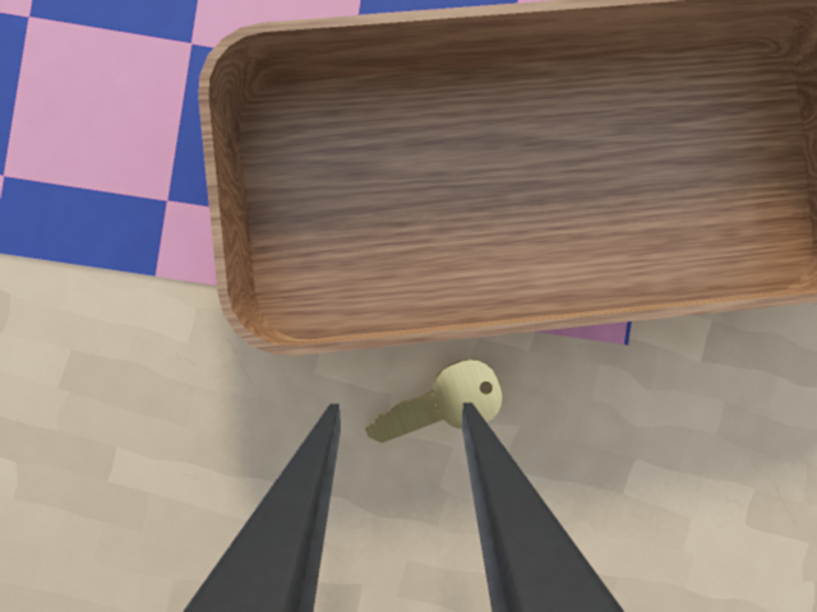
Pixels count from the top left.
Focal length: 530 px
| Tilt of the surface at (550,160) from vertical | 90 deg |
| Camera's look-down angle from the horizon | 87 deg |
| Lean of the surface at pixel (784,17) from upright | 0 deg |
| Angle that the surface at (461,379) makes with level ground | 0 deg |
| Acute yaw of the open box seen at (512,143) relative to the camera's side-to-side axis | 6 deg |
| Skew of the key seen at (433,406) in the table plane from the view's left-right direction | 20 deg |
